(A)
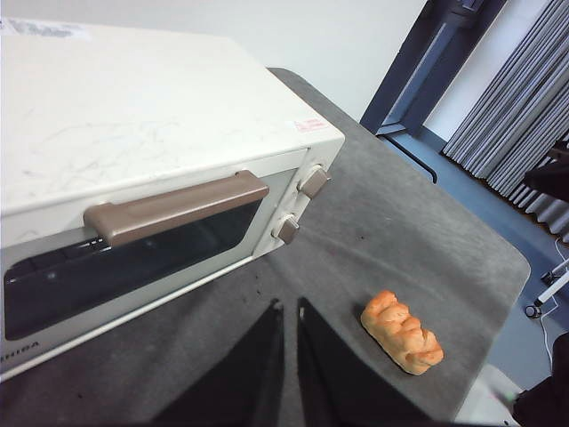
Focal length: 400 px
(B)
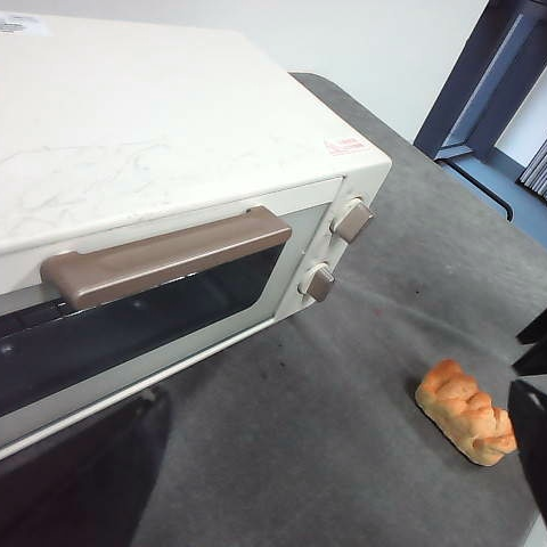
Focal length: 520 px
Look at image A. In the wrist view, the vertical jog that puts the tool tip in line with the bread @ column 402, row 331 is 23 centimeters down.
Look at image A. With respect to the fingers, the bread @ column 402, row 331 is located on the right.
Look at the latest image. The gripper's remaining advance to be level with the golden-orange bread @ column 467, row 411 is 30 centimeters.
